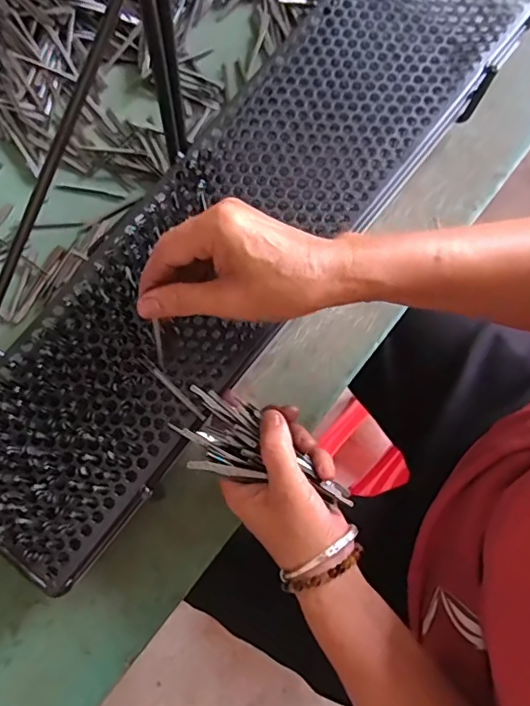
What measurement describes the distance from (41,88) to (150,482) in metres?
0.39

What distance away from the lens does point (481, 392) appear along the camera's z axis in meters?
0.50

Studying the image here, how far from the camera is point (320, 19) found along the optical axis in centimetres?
46.0

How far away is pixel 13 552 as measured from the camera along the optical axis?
1.107 ft

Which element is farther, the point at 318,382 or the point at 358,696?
the point at 318,382

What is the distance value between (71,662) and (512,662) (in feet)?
1.02

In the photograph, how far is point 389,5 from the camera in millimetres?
472

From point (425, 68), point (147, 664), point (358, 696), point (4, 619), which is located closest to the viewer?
point (358, 696)

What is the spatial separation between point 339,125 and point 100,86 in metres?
0.24

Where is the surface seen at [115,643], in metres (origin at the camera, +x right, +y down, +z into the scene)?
(-0.117, 0.227, 0.391)

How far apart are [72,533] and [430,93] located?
435mm

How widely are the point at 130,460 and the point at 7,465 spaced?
8.4cm

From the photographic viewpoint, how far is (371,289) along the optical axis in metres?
0.32

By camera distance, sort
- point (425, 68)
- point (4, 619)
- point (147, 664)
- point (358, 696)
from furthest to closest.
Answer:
1. point (147, 664)
2. point (425, 68)
3. point (4, 619)
4. point (358, 696)

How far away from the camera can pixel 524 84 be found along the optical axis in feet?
1.76

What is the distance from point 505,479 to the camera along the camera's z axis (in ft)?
1.27

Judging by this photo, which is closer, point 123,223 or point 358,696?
point 358,696

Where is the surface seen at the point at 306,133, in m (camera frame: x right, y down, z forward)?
(0.030, -0.171, 0.431)

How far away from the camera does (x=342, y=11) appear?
467 mm

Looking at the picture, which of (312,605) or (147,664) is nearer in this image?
(312,605)

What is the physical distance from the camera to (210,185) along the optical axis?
41.7 cm

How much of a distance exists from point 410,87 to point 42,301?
0.35m

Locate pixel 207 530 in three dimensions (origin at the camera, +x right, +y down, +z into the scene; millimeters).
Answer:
(-48, 146, 421)
